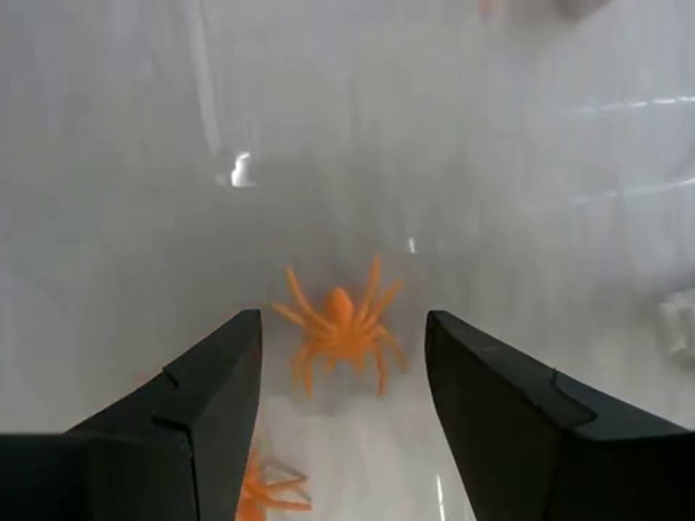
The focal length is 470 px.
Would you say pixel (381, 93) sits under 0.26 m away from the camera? Yes.
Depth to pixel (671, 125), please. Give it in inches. I'd estimate 5 in.
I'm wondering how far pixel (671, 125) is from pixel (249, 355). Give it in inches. Estimated: 4 in.
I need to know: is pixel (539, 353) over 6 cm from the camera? Yes.
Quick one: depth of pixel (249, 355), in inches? About 3 in from the camera.
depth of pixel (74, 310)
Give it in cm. Its depth is about 11 cm.
